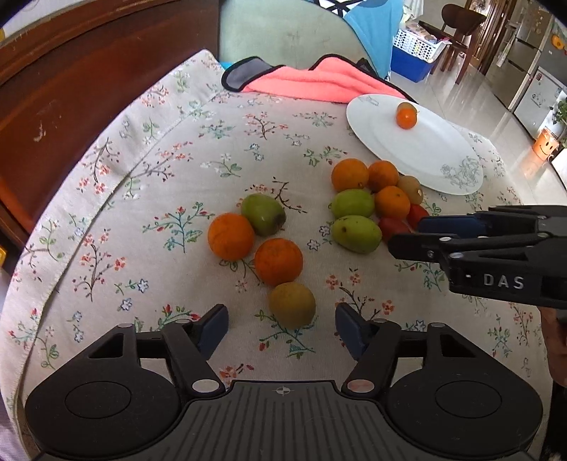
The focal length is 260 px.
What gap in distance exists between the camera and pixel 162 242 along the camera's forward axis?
0.614 feet

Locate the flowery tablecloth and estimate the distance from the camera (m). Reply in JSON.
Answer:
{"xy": [106, 199], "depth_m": 0.203}

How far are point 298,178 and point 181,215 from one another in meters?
0.108

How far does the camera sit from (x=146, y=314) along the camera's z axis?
0.515 ft

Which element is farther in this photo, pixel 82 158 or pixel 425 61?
pixel 425 61

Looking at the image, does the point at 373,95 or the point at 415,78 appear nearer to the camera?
the point at 373,95

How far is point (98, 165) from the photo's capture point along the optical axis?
0.191m

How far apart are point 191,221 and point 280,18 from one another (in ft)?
1.309

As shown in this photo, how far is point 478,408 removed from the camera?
0.041 m

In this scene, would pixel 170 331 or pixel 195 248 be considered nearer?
pixel 170 331

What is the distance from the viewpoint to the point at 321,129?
29.2 cm

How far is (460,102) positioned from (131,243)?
6.960 feet

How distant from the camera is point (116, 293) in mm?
162

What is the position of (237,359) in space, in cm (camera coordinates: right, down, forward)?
(-2.9, 7.0, 15.1)

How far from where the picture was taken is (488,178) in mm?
306

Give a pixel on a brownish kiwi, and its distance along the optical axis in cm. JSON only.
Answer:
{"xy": [291, 304], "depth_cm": 15.2}

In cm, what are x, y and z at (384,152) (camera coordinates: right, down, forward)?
(11.1, -10.3, 26.6)

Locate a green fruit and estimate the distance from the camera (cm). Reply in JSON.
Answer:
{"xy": [263, 214], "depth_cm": 18.5}

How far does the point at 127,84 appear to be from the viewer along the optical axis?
22.1 centimetres

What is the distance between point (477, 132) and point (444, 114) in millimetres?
257
